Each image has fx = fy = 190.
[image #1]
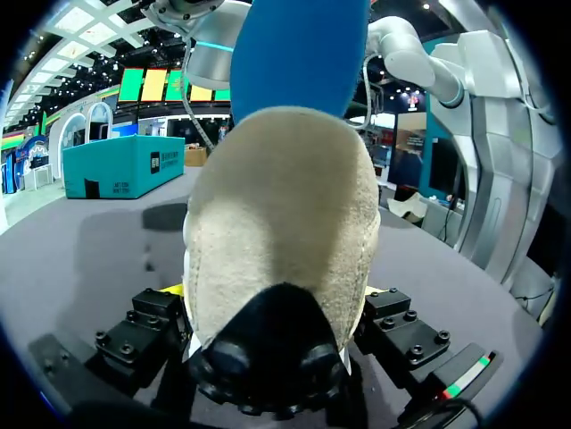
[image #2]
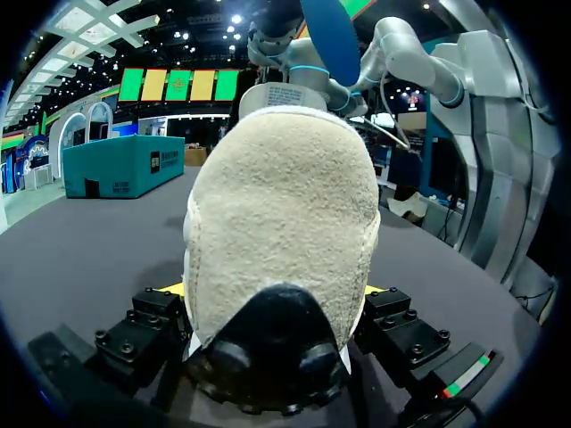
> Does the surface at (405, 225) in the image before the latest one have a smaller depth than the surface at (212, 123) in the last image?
yes
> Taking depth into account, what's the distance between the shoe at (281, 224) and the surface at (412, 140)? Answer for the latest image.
around 4110 mm
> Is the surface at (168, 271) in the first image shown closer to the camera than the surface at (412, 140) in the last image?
yes
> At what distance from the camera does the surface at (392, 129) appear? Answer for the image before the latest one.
around 3427 mm
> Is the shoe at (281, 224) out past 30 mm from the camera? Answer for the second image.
yes
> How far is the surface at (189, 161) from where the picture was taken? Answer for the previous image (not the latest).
around 2774 mm
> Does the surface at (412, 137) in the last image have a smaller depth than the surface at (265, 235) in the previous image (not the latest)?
no
